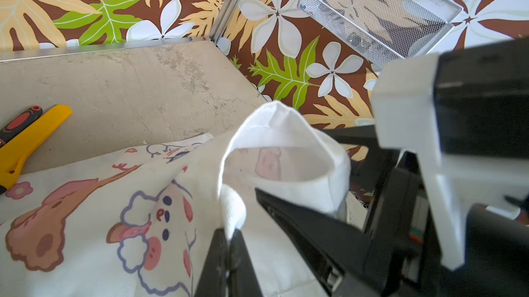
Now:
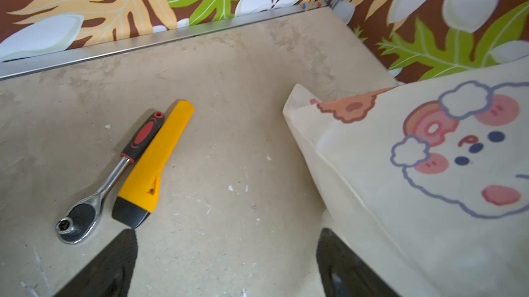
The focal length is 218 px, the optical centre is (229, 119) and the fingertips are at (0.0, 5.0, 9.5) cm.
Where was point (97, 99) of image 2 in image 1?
out of view
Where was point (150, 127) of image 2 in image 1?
[26, 117]
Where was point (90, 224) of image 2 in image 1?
out of view
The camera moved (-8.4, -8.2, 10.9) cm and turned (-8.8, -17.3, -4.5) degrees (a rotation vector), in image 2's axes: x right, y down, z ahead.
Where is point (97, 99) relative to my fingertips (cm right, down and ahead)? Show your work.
Match in image 1: out of view, so can't triangulate
Depth ≈ 27.3 cm
Right of the camera ≈ -16.5 cm
Down from the camera ≈ -2.3 cm
Offset = (right, down, depth) − fingertips = (-16.5, -2.3, 27.3) − (0.0, 5.0, 9.5) = (-16.5, -7.3, 17.8) cm
Between the fingers? no
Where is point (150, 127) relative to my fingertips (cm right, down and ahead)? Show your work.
Match in image 1: (26, 117)
Lens distortion: small
With the camera's turn undone = (26, 117) rotated by (8.8, 17.3, 4.5) degrees = (124, 76)
Disparity in y = 76 − 127 = -51 px
Pixels from centre = 76 − 119 = -43 px
Depth = (focal length × move down − pixels from centre × move ahead) / disparity = (218 × (-8.2) − (-43) × 10.9) / (-51) = (-1787.6 − (-468.7)) / (-51) = -1318.9 / (-51) = 25.9 cm
Right of the camera = (x − centre x) × depth / focal length = (150 − 229) × 25.9 / 218 = -9.4 cm
Down from the camera = (y − centre y) × depth / focal length = (127 − 119) × 25.9 / 218 = 1.0 cm
Offset = (right, down, depth) − fingertips = (-9.4, 1.0, 25.9) − (0.0, 5.0, 9.5) = (-9.4, -4.0, 16.4) cm
Between the fingers? no
